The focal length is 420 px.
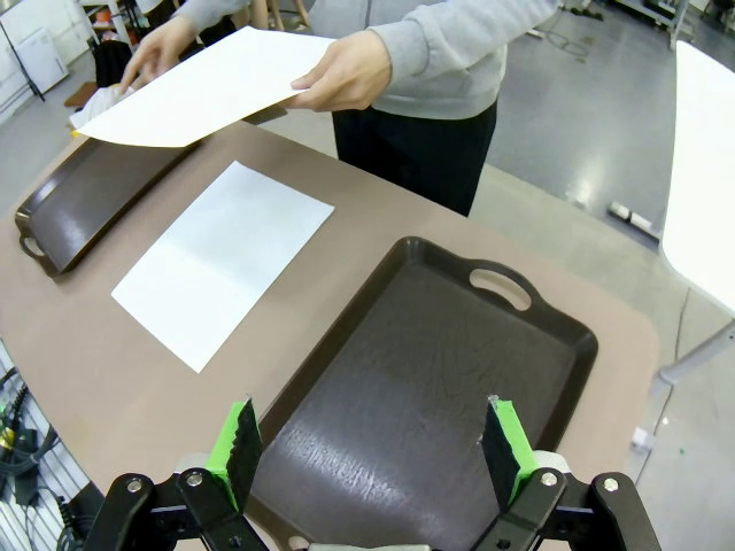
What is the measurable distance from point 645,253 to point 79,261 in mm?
2038

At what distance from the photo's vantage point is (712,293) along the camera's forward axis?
1.683ft

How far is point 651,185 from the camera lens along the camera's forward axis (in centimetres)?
180.6

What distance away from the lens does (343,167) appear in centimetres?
63.5

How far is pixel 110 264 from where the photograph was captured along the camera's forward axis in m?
0.566

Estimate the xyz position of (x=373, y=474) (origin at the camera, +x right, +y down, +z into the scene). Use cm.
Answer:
(0.3, 20.0, 41.1)

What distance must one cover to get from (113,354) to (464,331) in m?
0.471

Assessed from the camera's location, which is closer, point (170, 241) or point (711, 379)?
point (170, 241)

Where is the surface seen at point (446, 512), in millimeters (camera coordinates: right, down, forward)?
(79, 237, 386)

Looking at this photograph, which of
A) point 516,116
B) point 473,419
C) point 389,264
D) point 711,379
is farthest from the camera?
point 516,116

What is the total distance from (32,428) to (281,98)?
0.747 metres

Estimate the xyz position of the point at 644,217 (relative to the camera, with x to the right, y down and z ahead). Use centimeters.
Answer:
(134.4, -33.7, 170.6)

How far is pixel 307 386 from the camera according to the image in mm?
457

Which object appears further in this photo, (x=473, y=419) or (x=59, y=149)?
(x=59, y=149)

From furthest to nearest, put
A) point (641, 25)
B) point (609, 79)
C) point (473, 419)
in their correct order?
point (641, 25) → point (609, 79) → point (473, 419)

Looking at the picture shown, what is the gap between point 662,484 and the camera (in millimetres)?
1116

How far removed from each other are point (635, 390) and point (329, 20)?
705 millimetres

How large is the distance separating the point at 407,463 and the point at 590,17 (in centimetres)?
408.4

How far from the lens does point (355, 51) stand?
37.9 centimetres

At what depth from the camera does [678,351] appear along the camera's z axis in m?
1.361

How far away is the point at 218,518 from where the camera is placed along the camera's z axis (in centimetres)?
8.0

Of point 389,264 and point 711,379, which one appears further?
point 711,379

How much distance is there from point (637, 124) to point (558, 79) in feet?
1.924
